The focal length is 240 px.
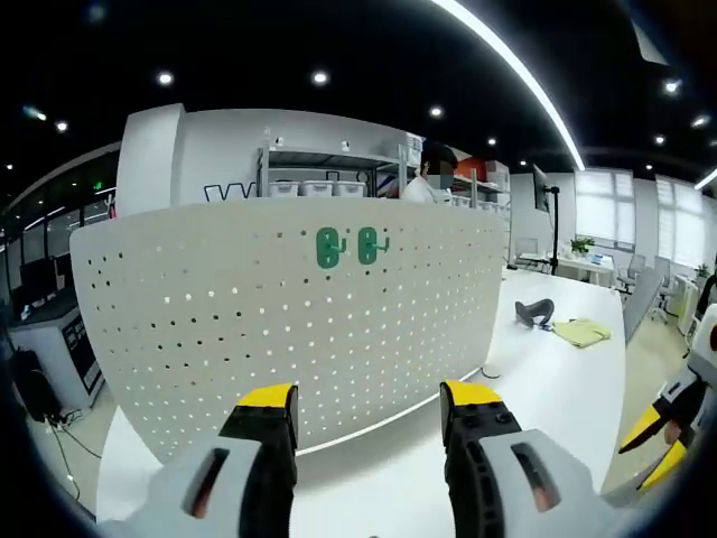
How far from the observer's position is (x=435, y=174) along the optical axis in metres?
1.464

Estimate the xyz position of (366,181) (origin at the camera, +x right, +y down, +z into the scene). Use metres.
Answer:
(0.035, -1.251, 2.983)

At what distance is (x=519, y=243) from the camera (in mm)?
3983

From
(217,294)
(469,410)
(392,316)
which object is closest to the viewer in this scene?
(469,410)

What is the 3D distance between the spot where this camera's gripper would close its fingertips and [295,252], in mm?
152

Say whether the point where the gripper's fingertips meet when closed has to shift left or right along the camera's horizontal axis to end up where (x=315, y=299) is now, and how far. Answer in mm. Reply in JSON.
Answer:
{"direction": "left", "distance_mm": 52}

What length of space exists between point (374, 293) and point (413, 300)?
0.236ft

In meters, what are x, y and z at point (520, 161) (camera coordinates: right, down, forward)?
(3.646, -2.640, 4.179)

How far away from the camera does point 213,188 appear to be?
80.20 inches

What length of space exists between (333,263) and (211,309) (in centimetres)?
14.3

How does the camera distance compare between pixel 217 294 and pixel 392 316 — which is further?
pixel 392 316

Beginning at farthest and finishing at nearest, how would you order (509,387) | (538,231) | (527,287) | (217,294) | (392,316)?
(538,231) > (527,287) > (509,387) > (392,316) > (217,294)

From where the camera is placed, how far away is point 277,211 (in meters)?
0.220

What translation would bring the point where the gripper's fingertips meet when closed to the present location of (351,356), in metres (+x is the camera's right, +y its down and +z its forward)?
(-0.015, 0.057, 0.175)

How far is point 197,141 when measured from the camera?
5.939ft

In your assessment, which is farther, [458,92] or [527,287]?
[458,92]

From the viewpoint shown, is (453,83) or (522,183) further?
(522,183)

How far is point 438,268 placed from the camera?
350mm

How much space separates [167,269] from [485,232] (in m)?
0.487

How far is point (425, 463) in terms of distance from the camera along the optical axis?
0.883 feet

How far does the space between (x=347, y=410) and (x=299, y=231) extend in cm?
26.6

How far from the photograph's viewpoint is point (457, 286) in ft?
1.253

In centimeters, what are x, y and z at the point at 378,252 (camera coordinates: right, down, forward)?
(1.7, -2.7, 28.9)

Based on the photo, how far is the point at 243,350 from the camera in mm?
226

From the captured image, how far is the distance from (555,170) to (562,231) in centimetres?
162.6

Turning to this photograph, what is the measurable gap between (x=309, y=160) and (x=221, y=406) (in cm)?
247.5

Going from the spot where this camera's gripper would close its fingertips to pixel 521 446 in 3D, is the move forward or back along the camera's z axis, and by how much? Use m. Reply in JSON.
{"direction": "back", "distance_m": 0.081}
